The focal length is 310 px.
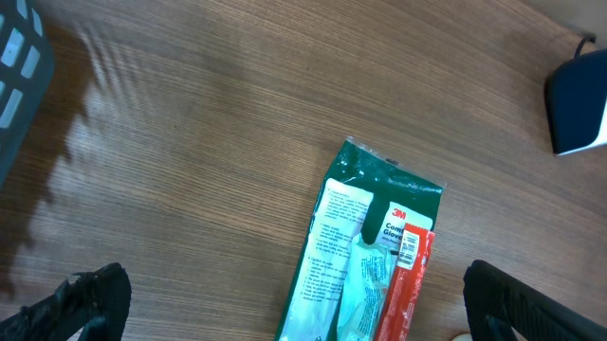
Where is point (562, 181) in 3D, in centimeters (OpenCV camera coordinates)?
(34.5, 1.3, 40.6)

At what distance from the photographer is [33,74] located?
21.2cm

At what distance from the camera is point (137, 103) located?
0.270m

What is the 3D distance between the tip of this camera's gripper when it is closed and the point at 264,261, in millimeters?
207

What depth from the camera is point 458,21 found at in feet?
1.225

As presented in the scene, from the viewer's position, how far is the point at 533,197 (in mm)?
390

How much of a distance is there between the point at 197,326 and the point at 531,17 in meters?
0.543

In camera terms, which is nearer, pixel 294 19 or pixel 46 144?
pixel 46 144

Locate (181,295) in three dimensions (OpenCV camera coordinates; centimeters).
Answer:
(-10.8, 10.9, 27.0)

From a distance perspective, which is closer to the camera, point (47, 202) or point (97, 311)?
point (97, 311)

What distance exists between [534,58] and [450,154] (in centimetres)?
19.3

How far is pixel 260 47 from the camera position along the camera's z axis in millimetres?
304

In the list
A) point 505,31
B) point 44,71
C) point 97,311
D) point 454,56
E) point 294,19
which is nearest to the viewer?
point 97,311

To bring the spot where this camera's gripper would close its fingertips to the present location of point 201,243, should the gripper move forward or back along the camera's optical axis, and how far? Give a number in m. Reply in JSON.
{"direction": "forward", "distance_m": 0.182}

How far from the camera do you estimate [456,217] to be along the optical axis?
0.356 meters

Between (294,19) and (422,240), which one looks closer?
(422,240)

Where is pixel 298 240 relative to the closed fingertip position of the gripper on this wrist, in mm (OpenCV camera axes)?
(-5, 34, 207)

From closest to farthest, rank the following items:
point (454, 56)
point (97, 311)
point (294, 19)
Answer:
1. point (97, 311)
2. point (294, 19)
3. point (454, 56)

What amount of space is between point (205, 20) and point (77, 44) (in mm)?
110

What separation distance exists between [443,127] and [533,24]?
0.211 metres

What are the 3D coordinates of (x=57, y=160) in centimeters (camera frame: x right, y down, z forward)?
(-20.3, -0.9, 25.0)

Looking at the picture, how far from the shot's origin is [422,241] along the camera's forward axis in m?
0.282

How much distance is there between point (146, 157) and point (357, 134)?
0.205 metres

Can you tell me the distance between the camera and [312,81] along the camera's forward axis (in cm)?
31.7

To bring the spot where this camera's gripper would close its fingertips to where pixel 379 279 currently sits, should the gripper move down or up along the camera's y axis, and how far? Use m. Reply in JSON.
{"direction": "down", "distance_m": 0.063}

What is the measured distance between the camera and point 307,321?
0.281m

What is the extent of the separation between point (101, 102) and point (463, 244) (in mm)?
398
